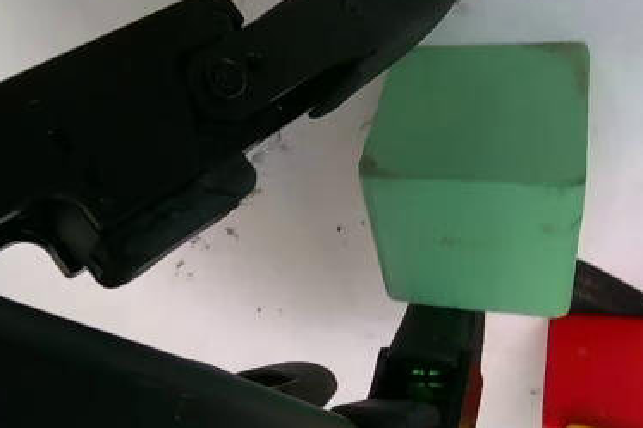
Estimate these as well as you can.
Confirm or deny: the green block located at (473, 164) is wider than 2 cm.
Yep.

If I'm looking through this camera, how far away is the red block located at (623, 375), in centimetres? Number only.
22.4

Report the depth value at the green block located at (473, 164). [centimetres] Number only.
14.3

